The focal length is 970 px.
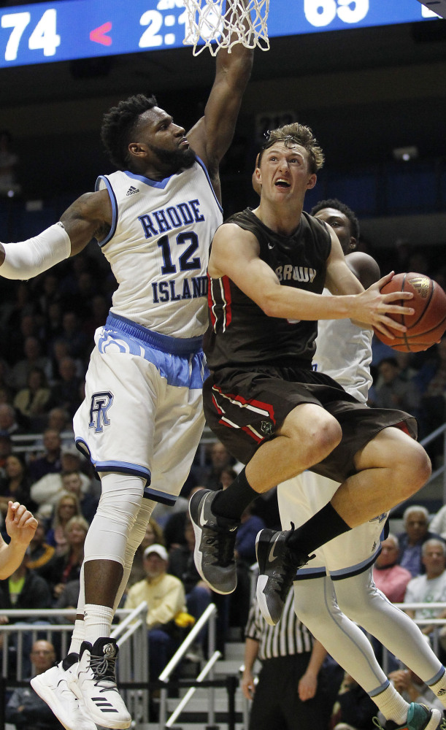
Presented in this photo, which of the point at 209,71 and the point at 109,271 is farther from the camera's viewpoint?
the point at 109,271

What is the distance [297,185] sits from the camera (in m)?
4.64

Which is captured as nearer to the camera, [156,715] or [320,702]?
[320,702]

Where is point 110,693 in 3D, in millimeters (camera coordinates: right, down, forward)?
(-472, 1382, 4070)

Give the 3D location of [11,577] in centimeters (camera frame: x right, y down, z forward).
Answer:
(-211, 212, 967)

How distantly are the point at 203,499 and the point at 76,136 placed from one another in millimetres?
13044

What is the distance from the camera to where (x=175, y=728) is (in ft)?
27.6

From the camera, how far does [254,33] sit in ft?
16.7

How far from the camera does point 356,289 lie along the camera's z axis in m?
4.75

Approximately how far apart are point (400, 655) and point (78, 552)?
5.39 m

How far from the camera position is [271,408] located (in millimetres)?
4355

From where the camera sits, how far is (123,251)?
4.97 meters

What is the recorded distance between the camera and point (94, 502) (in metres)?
10.9

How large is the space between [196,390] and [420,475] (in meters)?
1.25

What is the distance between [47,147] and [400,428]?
45.9 ft

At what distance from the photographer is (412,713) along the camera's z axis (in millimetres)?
4926

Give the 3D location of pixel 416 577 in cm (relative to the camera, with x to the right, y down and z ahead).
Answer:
(174, 191, 873)

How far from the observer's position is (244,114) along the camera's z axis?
49.3 ft

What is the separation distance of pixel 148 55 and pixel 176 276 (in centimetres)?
855

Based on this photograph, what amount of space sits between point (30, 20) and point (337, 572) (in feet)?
22.7

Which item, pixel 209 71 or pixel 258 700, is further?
pixel 209 71

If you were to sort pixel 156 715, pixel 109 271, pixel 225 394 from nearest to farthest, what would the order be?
1. pixel 225 394
2. pixel 156 715
3. pixel 109 271

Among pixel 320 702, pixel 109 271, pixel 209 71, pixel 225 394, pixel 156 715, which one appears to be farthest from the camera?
pixel 109 271
